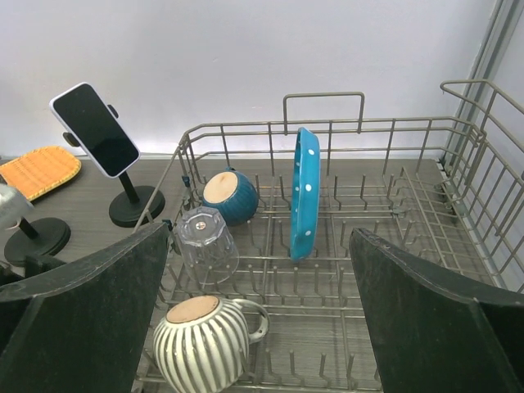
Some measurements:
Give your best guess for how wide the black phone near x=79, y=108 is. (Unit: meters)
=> 0.072 m
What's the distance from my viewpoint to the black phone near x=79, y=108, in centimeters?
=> 49.3 cm
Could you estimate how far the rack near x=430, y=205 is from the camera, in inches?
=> 22.7 in
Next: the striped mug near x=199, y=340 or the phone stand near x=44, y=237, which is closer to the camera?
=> the striped mug
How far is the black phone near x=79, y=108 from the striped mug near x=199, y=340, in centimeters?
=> 40.1 cm
